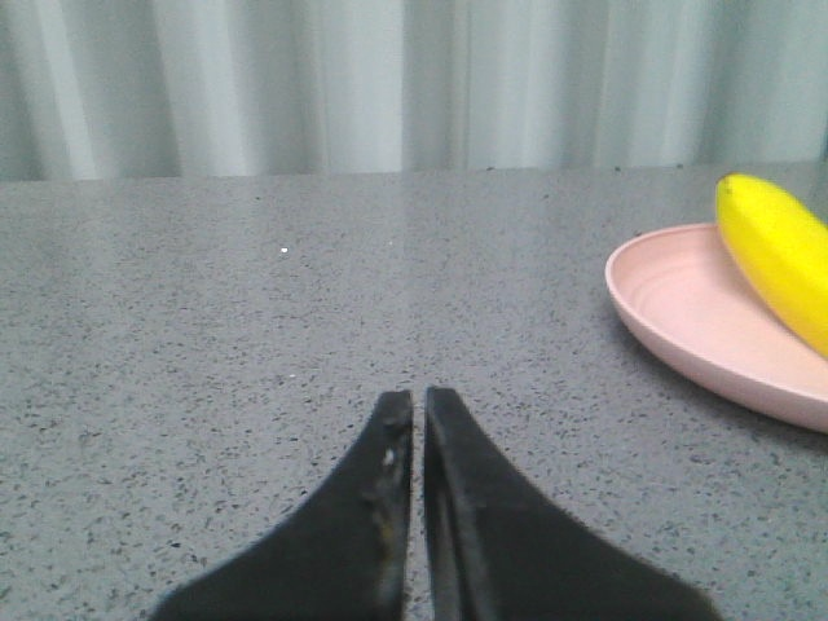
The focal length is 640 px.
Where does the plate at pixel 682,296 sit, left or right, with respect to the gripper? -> right
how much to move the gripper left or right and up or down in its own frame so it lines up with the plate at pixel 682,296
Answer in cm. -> 14.9 to the right, 5.7 down
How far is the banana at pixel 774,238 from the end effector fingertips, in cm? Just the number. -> 26.9
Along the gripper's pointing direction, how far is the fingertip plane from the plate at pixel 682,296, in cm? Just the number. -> 22.5
